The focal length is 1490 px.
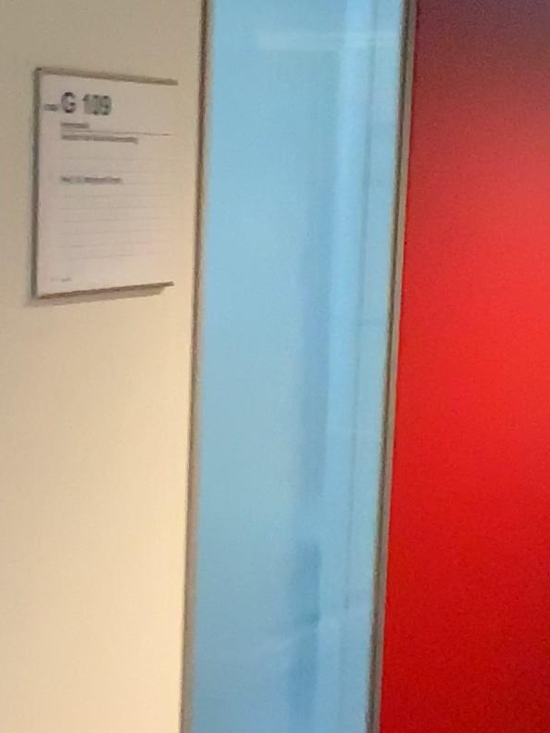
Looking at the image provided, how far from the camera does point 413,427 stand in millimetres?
2070

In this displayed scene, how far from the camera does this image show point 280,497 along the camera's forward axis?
2057 mm

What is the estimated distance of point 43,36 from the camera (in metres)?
1.36

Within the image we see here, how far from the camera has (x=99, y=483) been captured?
4.92 ft

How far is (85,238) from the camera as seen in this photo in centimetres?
143

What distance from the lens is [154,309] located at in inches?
60.2
